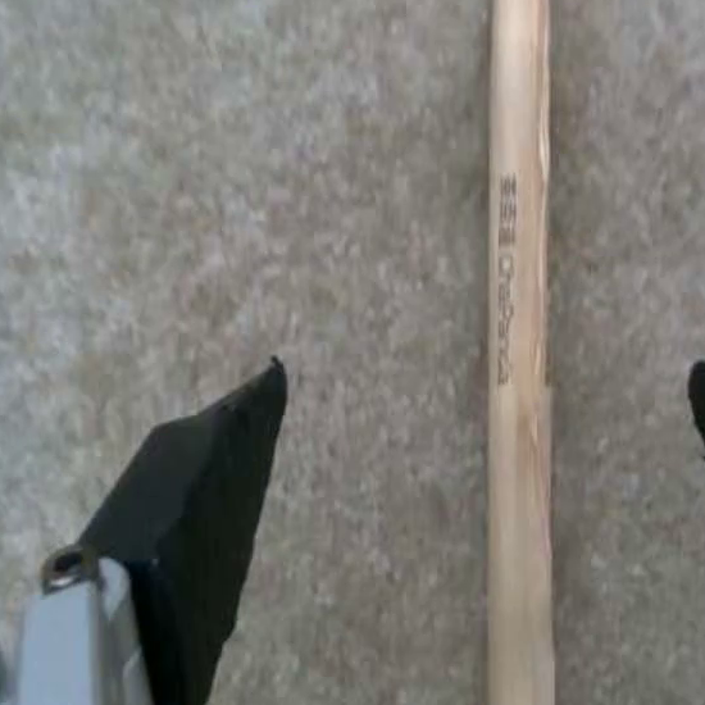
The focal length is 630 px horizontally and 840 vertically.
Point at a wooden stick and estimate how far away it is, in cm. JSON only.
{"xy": [521, 547], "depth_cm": 14.0}
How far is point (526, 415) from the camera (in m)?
0.140
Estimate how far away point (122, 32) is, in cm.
17.6
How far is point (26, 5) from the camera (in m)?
0.184
